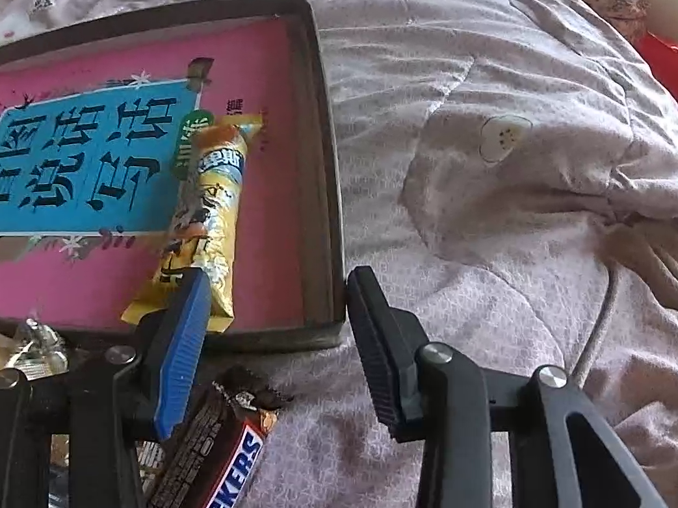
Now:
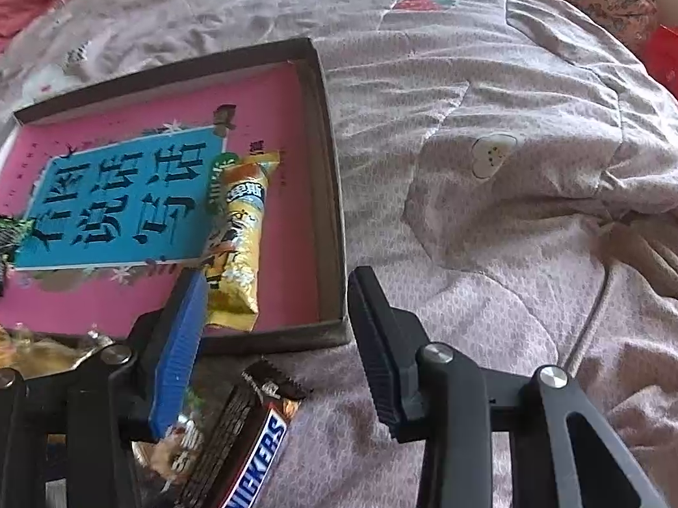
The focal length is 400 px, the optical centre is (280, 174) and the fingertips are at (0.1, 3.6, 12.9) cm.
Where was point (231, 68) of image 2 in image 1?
[211, 18]
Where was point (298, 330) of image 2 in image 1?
[280, 332]
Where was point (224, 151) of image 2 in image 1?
[197, 108]
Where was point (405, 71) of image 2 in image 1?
[403, 38]
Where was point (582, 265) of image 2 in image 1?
[586, 266]
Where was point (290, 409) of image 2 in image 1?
[267, 423]
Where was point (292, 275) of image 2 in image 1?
[272, 261]
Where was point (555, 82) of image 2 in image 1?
[564, 69]
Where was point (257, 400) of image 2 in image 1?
[230, 413]
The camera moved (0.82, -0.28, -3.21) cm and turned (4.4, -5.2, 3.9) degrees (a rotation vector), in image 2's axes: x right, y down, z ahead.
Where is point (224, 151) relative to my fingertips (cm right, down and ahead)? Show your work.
Same point in image 1: (197, 108)
Lens distortion: small
Without the rotation = (197, 108) rotated by (-4.4, 5.2, -3.9) degrees = (232, 144)
Shift in x = 232 - 224 = 8 px, too small to triangulate
Depth by eye ~ 26.5 cm
Right of the camera = (x - centre x) * depth / focal length = (224 - 280) * 26.5 / 400 = -3.7 cm
Down from the camera = (y - centre y) * depth / focal length = (151 - 174) * 26.5 / 400 = -1.5 cm
Offset = (right, down, depth) - fingertips = (-3.7, -1.5, 26.5) - (0.1, 3.6, 12.9) = (-3.8, -5.1, 13.6) cm
Would the fingertips close on that exact spot? no
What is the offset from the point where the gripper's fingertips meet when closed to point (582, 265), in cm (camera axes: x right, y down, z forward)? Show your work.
Same point in image 1: (586, 266)
Lens distortion: too large to triangulate
Depth by eye ~ 16.8 cm
Right of the camera ~ 16.5 cm
Down from the camera ~ 5.0 cm
Offset = (right, down, depth) - fingertips = (16.5, 5.0, 16.8) - (0.1, 3.6, 12.9) = (16.4, 1.4, 3.9) cm
Would the fingertips close on that exact spot? no
